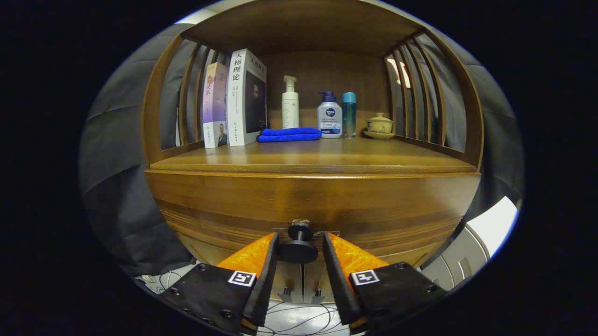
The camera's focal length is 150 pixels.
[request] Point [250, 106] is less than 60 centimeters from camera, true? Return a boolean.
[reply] true
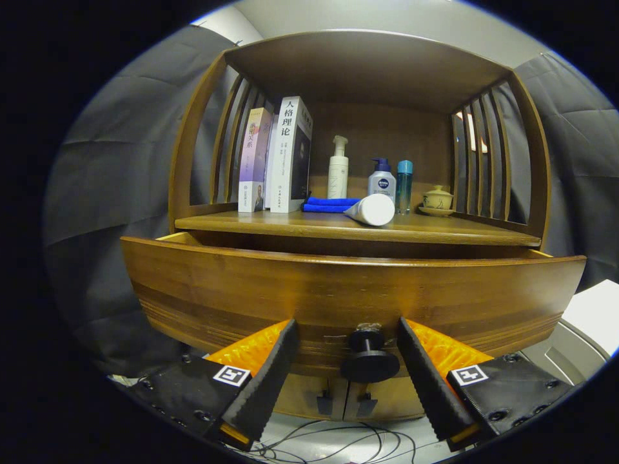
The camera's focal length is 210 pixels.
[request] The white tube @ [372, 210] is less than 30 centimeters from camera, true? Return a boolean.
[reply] true
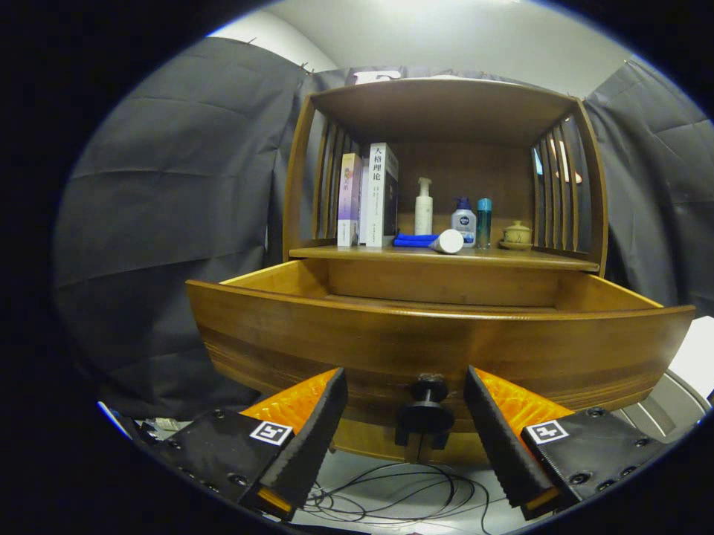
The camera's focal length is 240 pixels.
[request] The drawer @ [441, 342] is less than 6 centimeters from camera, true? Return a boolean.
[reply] false
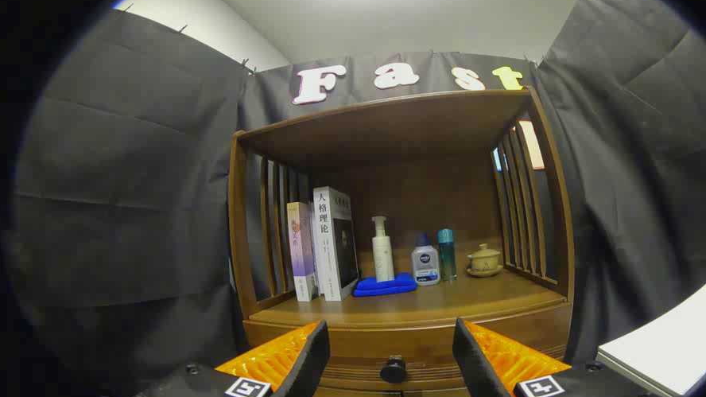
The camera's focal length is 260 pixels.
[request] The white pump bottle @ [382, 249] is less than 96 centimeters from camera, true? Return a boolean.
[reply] true
